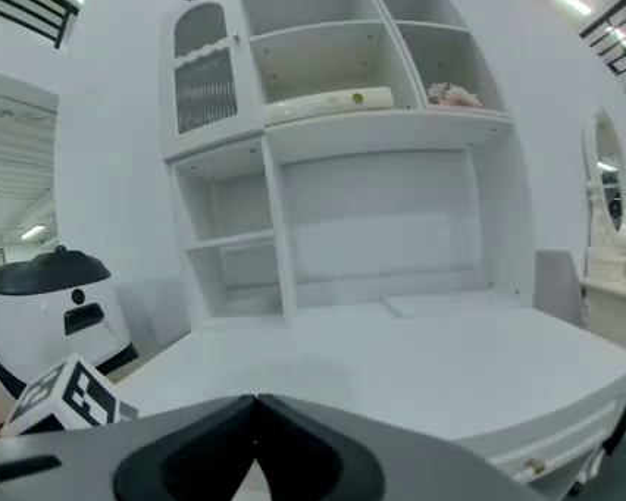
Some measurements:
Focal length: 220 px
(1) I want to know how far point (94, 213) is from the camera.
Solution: Around 75.7 centimetres
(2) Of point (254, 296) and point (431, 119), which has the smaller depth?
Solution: Point (431, 119)
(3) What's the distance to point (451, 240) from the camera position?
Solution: Around 76.7 centimetres
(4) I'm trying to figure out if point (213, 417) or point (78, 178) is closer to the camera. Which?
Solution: Point (213, 417)
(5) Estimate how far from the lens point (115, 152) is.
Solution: Around 74.2 centimetres
